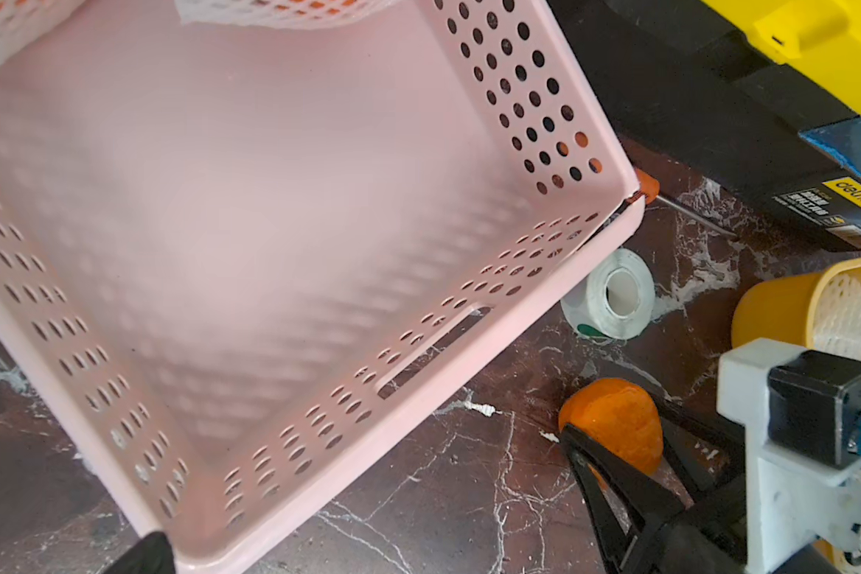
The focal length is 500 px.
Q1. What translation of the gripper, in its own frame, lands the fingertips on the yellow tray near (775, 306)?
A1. right 0.249 m, down 0.088 m, forward 0.235 m

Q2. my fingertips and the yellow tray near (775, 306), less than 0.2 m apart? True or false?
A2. false

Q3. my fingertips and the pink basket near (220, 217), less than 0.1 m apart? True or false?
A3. false

